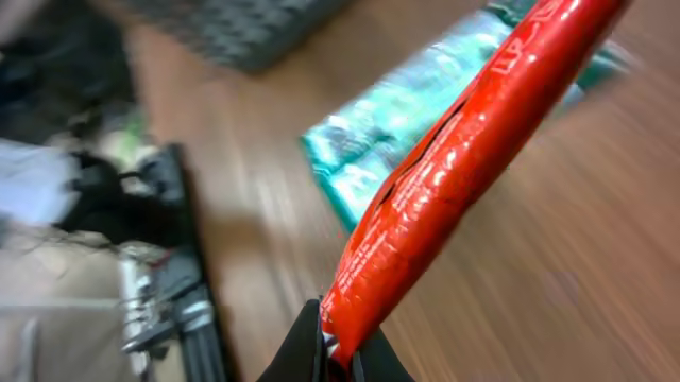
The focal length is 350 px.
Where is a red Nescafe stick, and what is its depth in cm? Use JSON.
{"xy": [471, 144], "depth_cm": 6.3}
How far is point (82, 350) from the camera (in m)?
1.840
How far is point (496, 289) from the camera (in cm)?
29.7
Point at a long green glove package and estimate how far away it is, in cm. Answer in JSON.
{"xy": [359, 142], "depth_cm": 38.6}
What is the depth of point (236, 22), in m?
0.441
